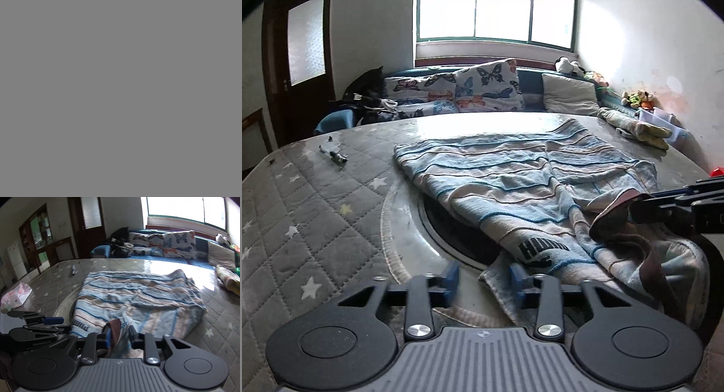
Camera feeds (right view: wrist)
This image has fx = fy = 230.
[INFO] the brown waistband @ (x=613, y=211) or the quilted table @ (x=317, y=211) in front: The brown waistband
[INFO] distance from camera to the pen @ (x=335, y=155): 12.3 inches
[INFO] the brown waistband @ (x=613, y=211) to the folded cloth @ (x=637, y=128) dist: 17.0 inches
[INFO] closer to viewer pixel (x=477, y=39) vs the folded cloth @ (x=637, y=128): The folded cloth @ (x=637, y=128)
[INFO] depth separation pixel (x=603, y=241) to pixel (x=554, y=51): 82.7 inches
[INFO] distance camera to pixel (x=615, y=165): 12.1 inches
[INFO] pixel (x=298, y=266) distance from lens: 6.1 inches
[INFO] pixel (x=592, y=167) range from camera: 12.2 inches
